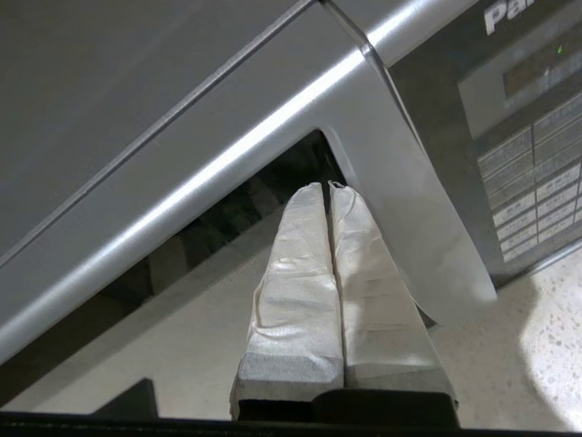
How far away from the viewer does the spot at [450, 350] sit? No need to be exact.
I'd estimate 31 cm.
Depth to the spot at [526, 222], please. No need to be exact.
The spot at [526, 222] sits about 22 cm away.
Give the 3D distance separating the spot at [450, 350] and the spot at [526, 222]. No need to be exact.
Somewhere around 13 cm.
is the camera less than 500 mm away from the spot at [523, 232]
Yep
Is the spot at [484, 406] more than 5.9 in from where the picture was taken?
Yep
